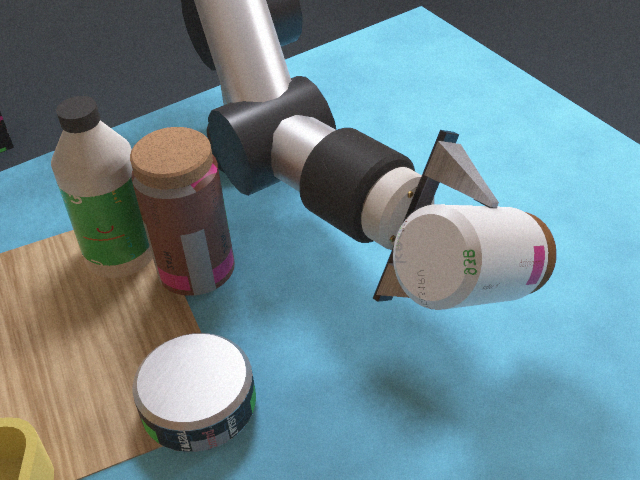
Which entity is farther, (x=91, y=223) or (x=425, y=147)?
(x=425, y=147)

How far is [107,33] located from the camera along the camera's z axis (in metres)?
2.38

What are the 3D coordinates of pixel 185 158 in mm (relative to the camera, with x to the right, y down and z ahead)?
(-99, -60, 628)

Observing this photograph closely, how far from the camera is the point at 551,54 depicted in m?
2.18

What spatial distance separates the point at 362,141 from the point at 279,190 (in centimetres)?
19.7

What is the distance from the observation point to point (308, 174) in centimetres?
62.2

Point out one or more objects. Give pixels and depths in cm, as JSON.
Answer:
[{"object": "jar", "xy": [472, 255], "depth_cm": 51.1}]

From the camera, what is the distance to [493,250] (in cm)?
52.2

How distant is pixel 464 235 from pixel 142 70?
6.106 ft

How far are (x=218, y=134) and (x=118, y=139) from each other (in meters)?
0.08

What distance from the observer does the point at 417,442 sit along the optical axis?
59.9 cm

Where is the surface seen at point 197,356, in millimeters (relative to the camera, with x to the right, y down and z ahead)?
(-88, 84, 618)

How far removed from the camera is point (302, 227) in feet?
2.50

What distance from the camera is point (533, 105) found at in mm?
875

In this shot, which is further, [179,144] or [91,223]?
[91,223]

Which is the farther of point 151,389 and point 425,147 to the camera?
point 425,147

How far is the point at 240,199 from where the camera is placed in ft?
2.61

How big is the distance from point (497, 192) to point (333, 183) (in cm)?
23.3
